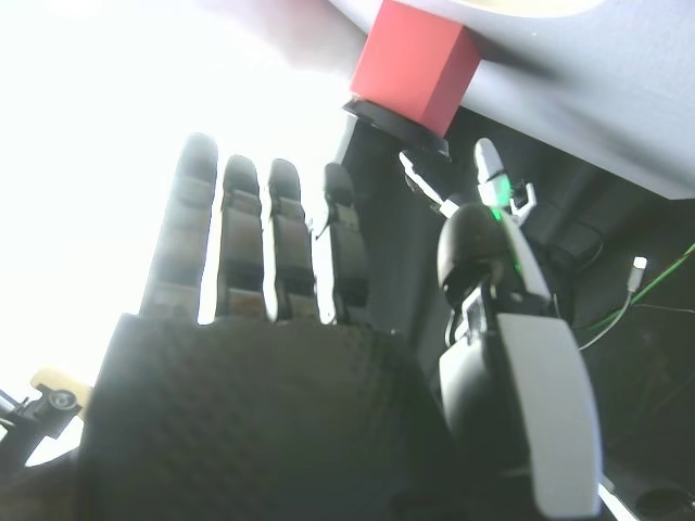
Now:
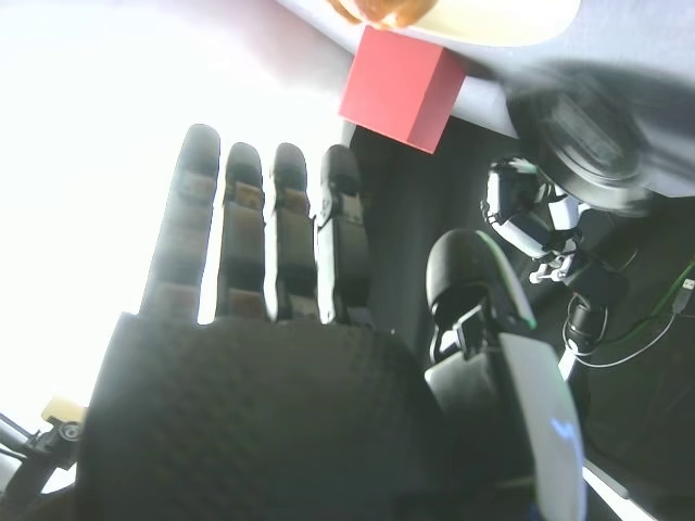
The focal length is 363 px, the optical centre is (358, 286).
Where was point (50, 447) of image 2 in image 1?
[39, 415]
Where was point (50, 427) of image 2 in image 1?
[39, 394]
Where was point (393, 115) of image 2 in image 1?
[407, 94]
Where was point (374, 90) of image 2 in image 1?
[388, 67]
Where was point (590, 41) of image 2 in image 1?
[621, 19]
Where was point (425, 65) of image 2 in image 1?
[443, 43]
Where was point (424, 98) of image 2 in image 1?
[439, 77]
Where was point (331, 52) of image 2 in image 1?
[343, 29]
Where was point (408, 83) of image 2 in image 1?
[425, 60]
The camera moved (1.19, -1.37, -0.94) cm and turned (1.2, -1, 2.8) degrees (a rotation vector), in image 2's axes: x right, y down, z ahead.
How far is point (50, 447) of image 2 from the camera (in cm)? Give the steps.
In image 1: (39, 415)
Lens distortion: too large to triangulate
Depth ~ 33.0 cm
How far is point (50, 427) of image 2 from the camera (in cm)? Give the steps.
In image 1: (39, 394)
Lens distortion: too large to triangulate
Depth ~ 33.8 cm
